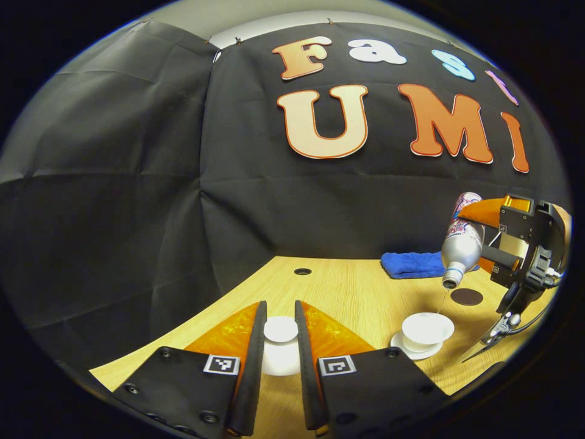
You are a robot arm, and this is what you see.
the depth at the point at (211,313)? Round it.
32 centimetres

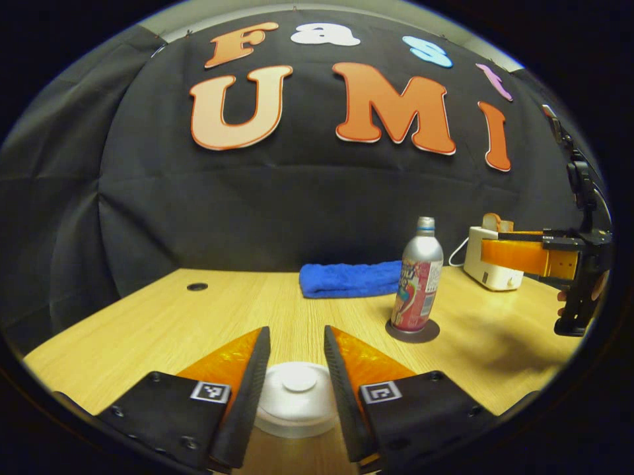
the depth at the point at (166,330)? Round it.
25 centimetres

